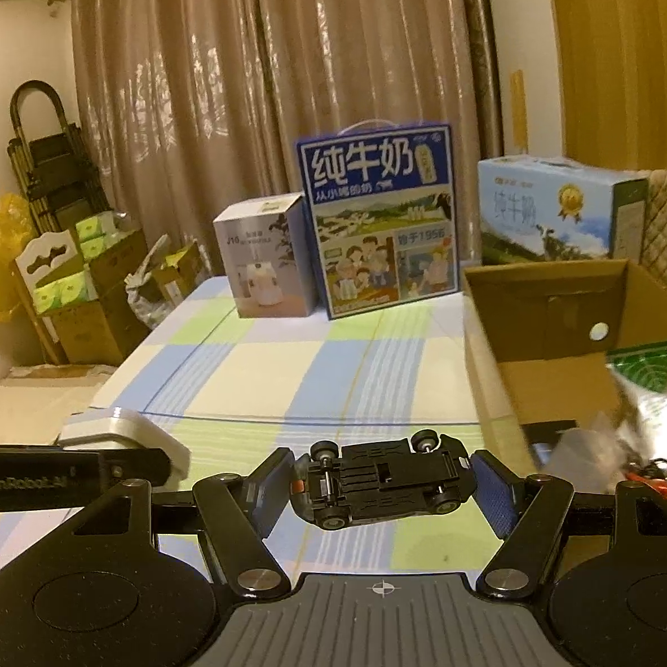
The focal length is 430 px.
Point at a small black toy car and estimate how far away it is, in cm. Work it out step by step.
Position in the image: (372, 482)
Endpoints: (290, 489), (471, 470)
Size in pixels = sqrt((471 - 290)^2 + (489 - 470)^2) = 182 px
True size: about 5.7 cm
Distance = focal length * true size / size in pixels = 430 * 5.7 / 182 = 13.5 cm
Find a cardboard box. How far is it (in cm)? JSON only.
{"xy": [544, 210], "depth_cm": 59.2}
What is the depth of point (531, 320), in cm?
47.3
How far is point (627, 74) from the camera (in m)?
0.55
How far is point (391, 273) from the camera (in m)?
0.64
